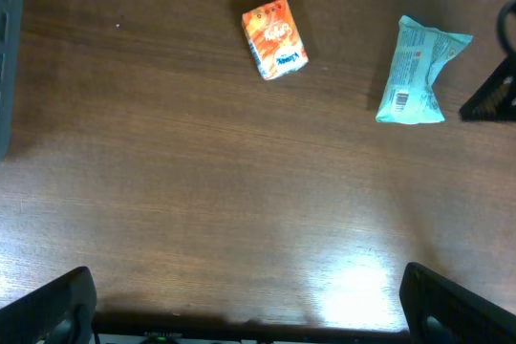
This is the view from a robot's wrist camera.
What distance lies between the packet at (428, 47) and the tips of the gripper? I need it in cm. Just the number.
38.8

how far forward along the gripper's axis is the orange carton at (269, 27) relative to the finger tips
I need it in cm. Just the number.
30.5

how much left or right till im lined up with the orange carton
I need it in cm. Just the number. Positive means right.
2.2

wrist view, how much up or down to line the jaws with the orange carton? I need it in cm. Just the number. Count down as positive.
-6.6

